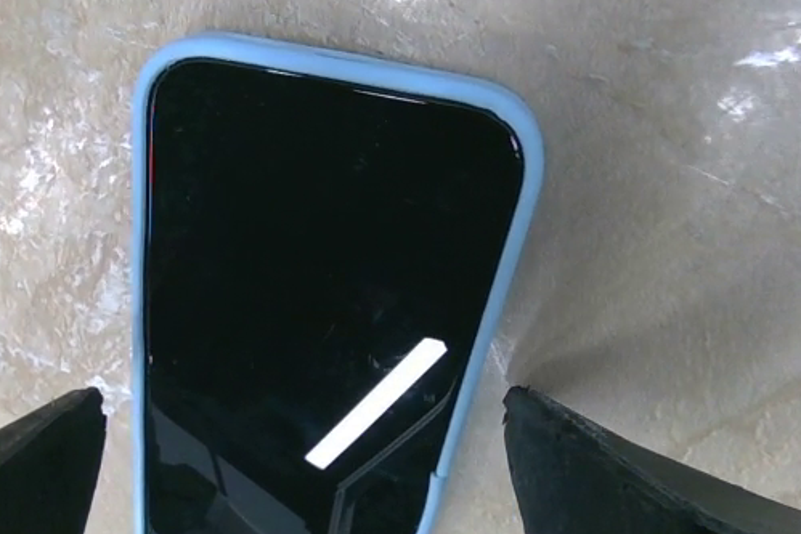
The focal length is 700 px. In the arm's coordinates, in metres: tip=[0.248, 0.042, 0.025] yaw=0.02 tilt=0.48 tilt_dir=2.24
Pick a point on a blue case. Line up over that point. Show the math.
Blue case: at (249, 50)
Going straight down, the gripper lands at: (310, 420)
Error right in the image ≈ -0.009 m
Error up in the image ≈ 0.078 m
Image right, in the arm's axes = (cos(yaw), sin(yaw)) = (cos(0.02), sin(0.02)) = (1.000, 0.020)
Image up, in the arm's axes = (-sin(yaw), cos(yaw)) = (-0.020, 1.000)
Move = error right * image right + error up * image up = -0.009 * (1.000, 0.020) + 0.078 * (-0.020, 1.000) = (-0.011, 0.078) m
New position = tip + move = (0.248, 0.042) + (-0.011, 0.078) = (0.237, 0.120) m
Distance to move = sqrt((-0.011)^2 + 0.078^2) = 0.079 m
Lined up before the move (within 0.02 m)? 0.079 >= 0.02, so no
